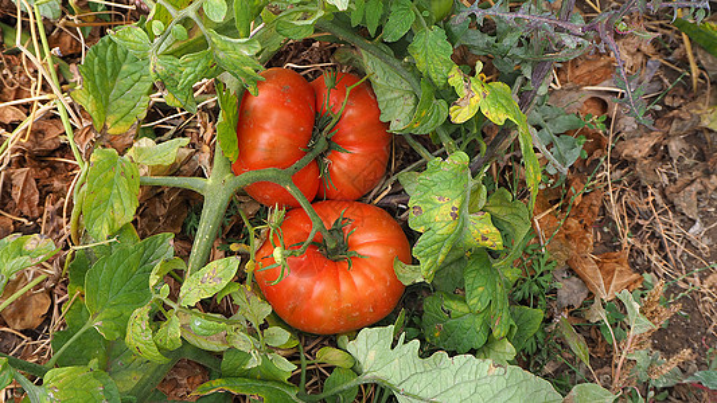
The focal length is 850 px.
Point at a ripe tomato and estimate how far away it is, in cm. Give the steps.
Pixel: (335, 280)
Edge pixels: (269, 302), (405, 237)
Size in pixels = √((405 − 269)² + (302 − 237)²) = 151 px
Physical size ≈ 9.5 cm
Distance = focal length × physical size ÷ size in pixels = 850 × 9.5 ÷ 151 = 53.5 cm
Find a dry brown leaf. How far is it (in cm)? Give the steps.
Pixel: (606, 273)
Edge pixels: (568, 263), (640, 281)
Size in pixels = √((640 − 568)² + (281 − 263)²) = 74 px
Physical size ≈ 5.3 cm
Distance = focal length × physical size ÷ size in pixels = 850 × 5.3 ÷ 74 = 60.9 cm
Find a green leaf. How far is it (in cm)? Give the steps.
Pixel: (497, 113)
Edge pixels: (455, 66), (540, 182)
Size in pixels = √((540 − 455)² + (182 − 66)²) = 144 px
Physical size ≈ 7.9 cm
Distance = focal length × physical size ÷ size in pixels = 850 × 7.9 ÷ 144 = 46.6 cm
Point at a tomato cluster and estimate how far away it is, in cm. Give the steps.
Pixel: (332, 179)
Edge pixels: (297, 74), (346, 329)
Size in pixels = √((346 − 297)² + (329 − 74)²) = 260 px
Physical size ≈ 16.4 cm
Distance = focal length × physical size ÷ size in pixels = 850 × 16.4 ÷ 260 = 53.6 cm
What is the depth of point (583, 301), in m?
0.61
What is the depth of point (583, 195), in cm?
62.1
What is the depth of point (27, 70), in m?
0.58
